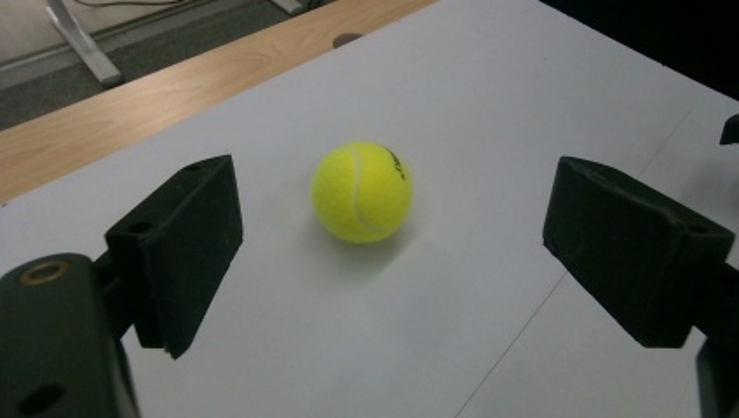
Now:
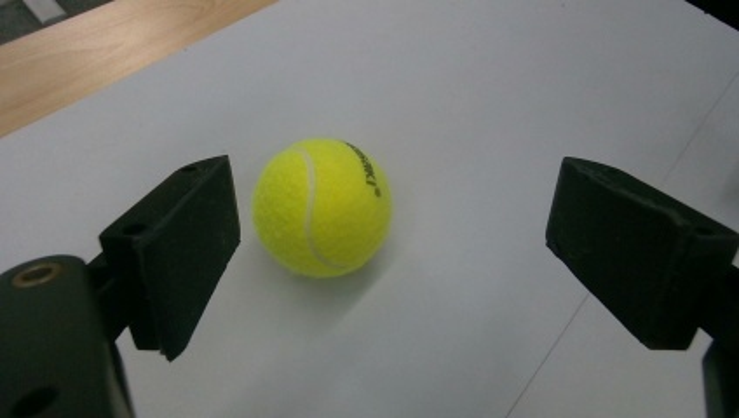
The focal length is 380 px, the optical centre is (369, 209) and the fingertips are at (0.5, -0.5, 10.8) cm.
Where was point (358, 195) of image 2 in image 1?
[390, 175]
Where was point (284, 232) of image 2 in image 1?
[338, 200]
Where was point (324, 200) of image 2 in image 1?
[367, 177]
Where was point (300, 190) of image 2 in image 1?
[350, 171]
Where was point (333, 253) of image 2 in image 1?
[372, 216]
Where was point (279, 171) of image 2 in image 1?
[334, 159]
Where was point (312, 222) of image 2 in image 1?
[358, 192]
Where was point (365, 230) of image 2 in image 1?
[395, 201]
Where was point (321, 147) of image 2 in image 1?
[364, 144]
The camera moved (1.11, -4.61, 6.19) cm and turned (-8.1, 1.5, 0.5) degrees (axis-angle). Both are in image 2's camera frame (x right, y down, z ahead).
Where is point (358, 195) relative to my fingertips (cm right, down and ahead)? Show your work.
In image 1: (390, 175)
Lens distortion: small
Corrected for the turn = (390, 175) rotated by (8.1, -1.5, -0.5) degrees = (380, 120)
Disparity in y = 120 - 195 = -75 px
Pixels from centre = 120 - 209 = -89 px
Depth = (focal length · move down - pixels from centre · move ahead) / disparity = (380 · (-4.61) - (-89) · 6.19) / (-75) = (-1751.8 - (-550.91)) / (-75) = -1200.89 / (-75) = 16.0 cm
Right of the camera = (x - centre x) · depth / focal length = (358 - 369) · 16.0 / 380 = -0.5 cm
Down from the camera = (y - centre y) · depth / focal length = (195 - 209) · 16.0 / 380 = -0.6 cm
Offset = (right, down, depth) - fingertips = (-0.5, -0.6, 16.0) - (0.5, -0.5, 10.8) = (-1.0, -0.1, 5.2) cm
Would the fingertips close on that exact spot? no
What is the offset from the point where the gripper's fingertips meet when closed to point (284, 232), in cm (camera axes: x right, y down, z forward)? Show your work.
In image 1: (338, 200)
Lens distortion: small
Corrected for the turn = (338, 200) rotated by (8.1, -1.5, -0.5) degrees = (327, 146)
Disparity in y = 146 - 232 = -86 px
Pixels from centre = 146 - 209 = -63 px
Depth = (focal length · move down - pixels from centre · move ahead) / disparity = (380 · (-4.61) - (-63) · 6.19) / (-86) = (-1751.8 - (-389.97)) / (-86) = -1361.83 / (-86) = 15.8 cm
Right of the camera = (x - centre x) · depth / focal length = (284 - 369) · 15.8 / 380 = -3.5 cm
Down from the camera = (y - centre y) · depth / focal length = (232 - 209) · 15.8 / 380 = 1.0 cm
Offset = (right, down, depth) - fingertips = (-3.5, 1.0, 15.8) - (0.5, -0.5, 10.8) = (-4.0, 1.5, 5.0) cm
Would the fingertips close on that exact spot? no
